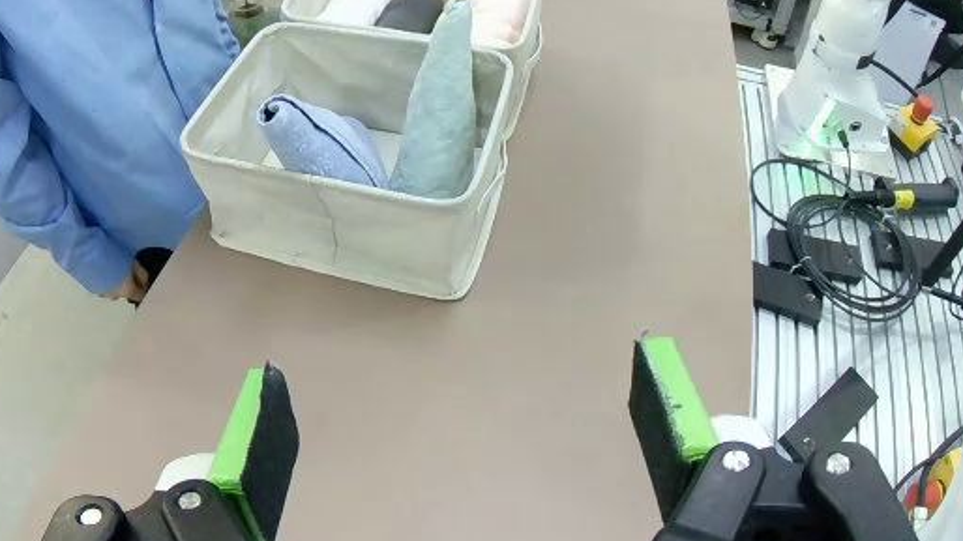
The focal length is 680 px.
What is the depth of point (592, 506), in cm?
49.4
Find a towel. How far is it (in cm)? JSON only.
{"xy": [435, 167], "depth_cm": 64.5}
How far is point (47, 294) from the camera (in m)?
1.726
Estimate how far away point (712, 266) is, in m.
0.650
